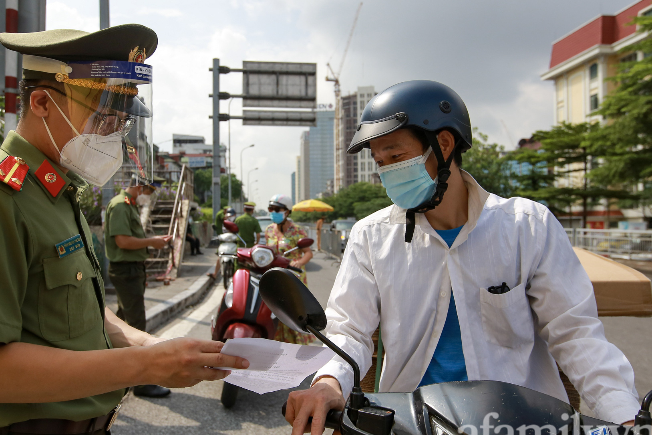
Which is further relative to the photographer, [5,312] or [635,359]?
[635,359]

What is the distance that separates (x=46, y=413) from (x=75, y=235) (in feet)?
1.51

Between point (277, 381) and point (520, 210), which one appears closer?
point (277, 381)

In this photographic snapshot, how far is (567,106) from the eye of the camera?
46.7 m

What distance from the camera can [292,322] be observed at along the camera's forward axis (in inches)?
52.7

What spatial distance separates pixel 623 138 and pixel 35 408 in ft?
77.3

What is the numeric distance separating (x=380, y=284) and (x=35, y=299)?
1153 millimetres

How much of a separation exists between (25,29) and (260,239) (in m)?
4.25

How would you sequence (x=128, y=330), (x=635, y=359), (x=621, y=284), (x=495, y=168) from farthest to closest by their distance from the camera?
(x=495, y=168) > (x=635, y=359) > (x=621, y=284) > (x=128, y=330)

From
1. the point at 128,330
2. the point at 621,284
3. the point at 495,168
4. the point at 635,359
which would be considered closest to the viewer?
the point at 128,330

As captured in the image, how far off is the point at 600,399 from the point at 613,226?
41988mm

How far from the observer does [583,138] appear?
26400mm

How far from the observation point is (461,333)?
177 cm

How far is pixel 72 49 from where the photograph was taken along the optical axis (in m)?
1.31

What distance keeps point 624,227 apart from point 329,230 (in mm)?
23155

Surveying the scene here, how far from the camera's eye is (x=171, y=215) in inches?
572

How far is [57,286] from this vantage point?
1233 millimetres

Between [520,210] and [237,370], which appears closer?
[237,370]

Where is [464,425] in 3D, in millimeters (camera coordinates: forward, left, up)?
(1113, -304, -458)

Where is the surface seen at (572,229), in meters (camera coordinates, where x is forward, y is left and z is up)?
(20.21, -9.66, -0.50)

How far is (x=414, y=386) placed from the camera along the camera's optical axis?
1.80m

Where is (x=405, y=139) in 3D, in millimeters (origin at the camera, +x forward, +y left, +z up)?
(2018, -311, 308)

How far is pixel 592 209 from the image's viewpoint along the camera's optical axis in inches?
1588
